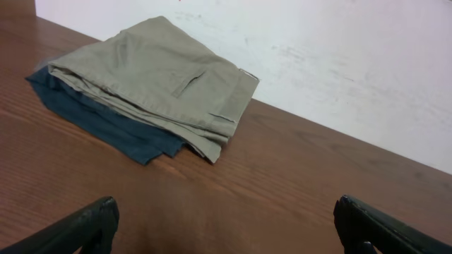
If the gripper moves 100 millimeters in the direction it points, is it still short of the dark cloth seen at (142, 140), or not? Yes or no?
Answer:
Yes
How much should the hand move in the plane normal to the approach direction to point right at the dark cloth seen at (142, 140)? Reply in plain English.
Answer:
To line the gripper up with the dark cloth seen at (142, 140) in its own frame, it should move 11.8 centimeters to the left and 8.4 centimeters down.
